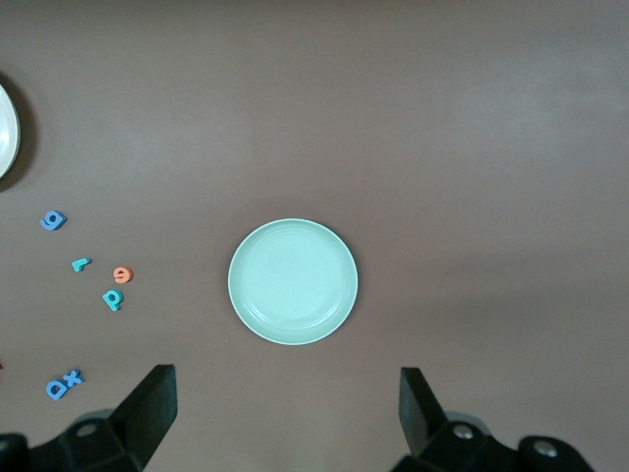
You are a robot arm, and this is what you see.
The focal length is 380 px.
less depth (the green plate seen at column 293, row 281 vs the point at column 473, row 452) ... point at column 473, row 452
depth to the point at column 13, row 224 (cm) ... 59.8
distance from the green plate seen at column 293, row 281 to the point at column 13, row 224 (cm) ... 45.4
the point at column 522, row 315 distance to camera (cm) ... 61.0
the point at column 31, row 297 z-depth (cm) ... 61.5
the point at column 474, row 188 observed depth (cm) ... 58.4
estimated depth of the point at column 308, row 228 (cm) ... 58.2
